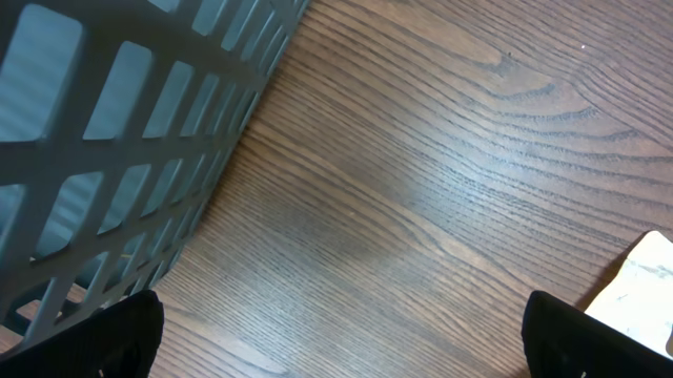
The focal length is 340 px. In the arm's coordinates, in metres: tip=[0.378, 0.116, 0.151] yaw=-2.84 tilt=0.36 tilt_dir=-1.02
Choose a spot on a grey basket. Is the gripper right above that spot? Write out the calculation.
Grey basket: at (89, 159)
Spot straight below the gripper: (357, 212)
Error right in the picture ≈ -0.064 m
Error up in the picture ≈ 0.042 m
Picture right, in the arm's axes = (cos(yaw), sin(yaw)) = (cos(-2.84), sin(-2.84)) = (-0.955, -0.297)
Picture up, in the arm's axes = (-sin(yaw), cos(yaw)) = (0.297, -0.955)
Move = error right × picture right + error up × picture up = -0.064 × (-0.955, -0.297) + 0.042 × (0.297, -0.955) = (0.074, -0.021) m
Goal = tip + move = (0.378, 0.116) + (0.074, -0.021) = (0.452, 0.095) m
Length of the move = √(0.074² + (-0.021)²) = 0.077 m
Lined up (within 0.02 m)? 0.077 ≥ 0.02, so no
